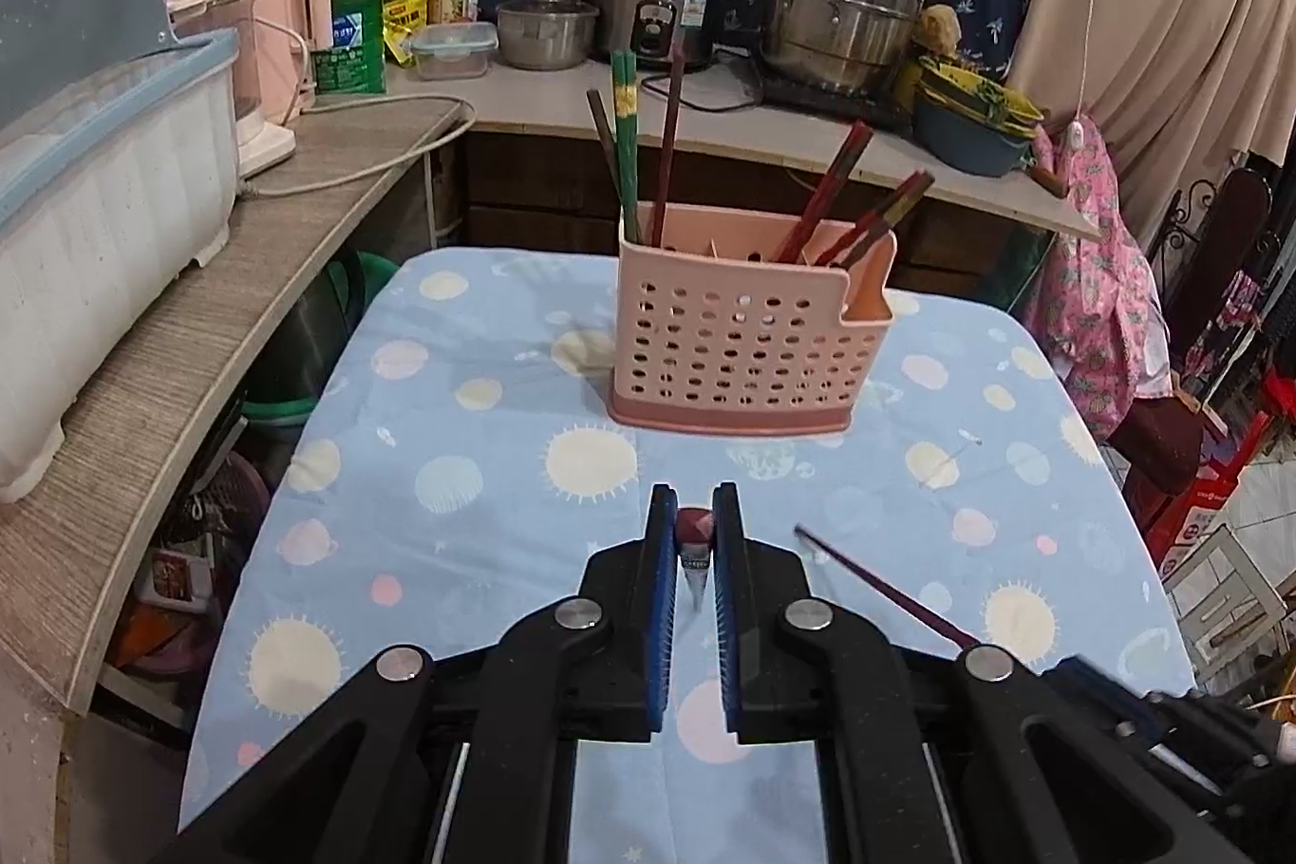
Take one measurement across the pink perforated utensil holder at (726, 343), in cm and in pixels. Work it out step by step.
Physical span ≈ 17.8 cm
Edges: (617, 313), (885, 334)
Span in pixels = √((885 - 617)² + (334 - 313)²) = 269 px
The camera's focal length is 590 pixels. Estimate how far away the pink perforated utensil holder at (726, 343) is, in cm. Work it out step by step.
Distance = focal length × physical span / span in pixels = 590 × 17.8 / 269 = 39.0 cm
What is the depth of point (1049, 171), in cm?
104.8
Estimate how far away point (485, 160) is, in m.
0.872
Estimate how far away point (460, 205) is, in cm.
92.6
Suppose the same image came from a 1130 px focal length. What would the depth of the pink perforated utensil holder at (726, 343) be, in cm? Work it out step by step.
Distance = focal length × physical span / span in pixels = 1130 × 17.8 / 269 = 74.8 cm
